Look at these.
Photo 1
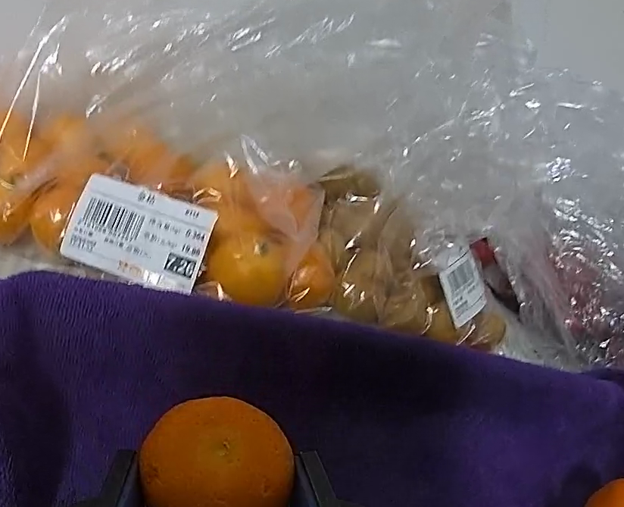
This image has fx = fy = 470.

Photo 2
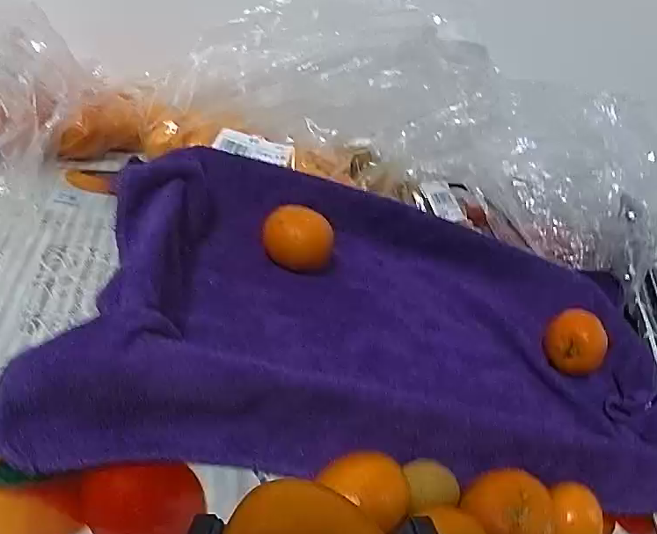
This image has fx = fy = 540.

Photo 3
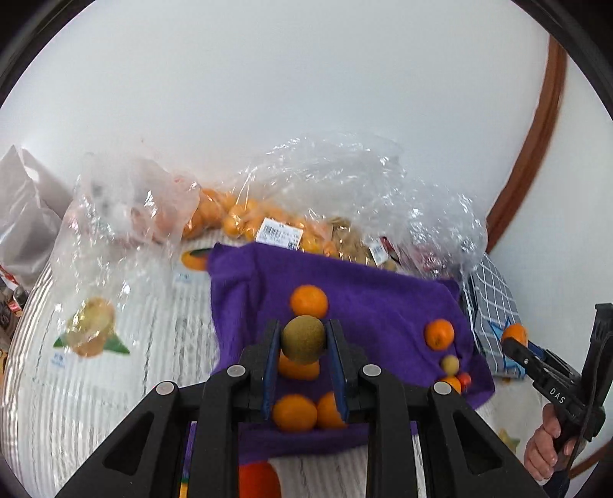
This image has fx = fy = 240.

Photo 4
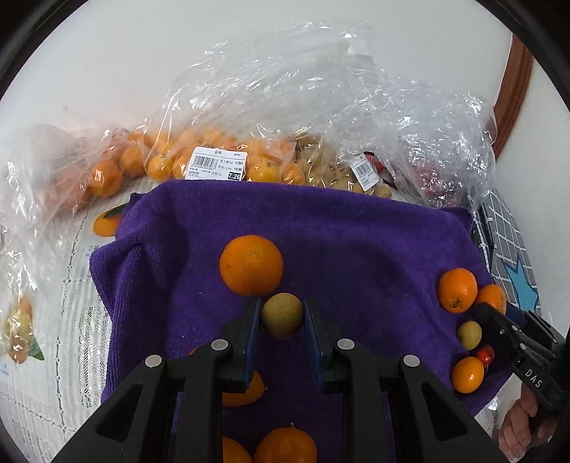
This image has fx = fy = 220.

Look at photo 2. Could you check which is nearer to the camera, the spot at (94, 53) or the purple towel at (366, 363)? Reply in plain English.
The closer one is the purple towel at (366, 363).
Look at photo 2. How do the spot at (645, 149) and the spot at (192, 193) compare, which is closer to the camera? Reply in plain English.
The spot at (192, 193), it seems.
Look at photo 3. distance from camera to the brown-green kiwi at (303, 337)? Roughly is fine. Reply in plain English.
4 inches, roughly.
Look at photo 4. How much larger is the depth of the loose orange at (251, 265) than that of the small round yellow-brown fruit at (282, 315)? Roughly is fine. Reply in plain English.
My estimate is 1 inch.
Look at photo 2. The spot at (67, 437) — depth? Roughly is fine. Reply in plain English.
It's about 6 inches away.
